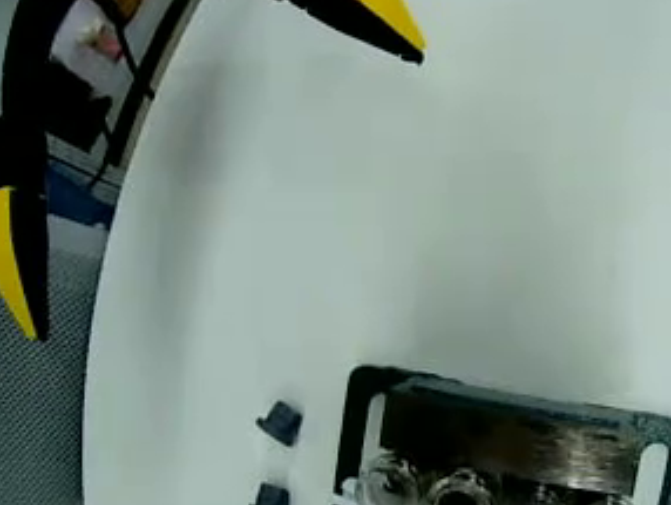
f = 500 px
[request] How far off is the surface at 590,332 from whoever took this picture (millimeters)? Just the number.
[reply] 167
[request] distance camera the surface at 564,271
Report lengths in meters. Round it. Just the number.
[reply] 0.18
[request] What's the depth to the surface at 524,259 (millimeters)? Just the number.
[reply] 184
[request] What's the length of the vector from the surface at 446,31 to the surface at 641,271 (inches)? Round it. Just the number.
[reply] 6
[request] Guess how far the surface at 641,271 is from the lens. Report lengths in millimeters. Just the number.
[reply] 163
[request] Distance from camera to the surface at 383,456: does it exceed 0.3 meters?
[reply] nope
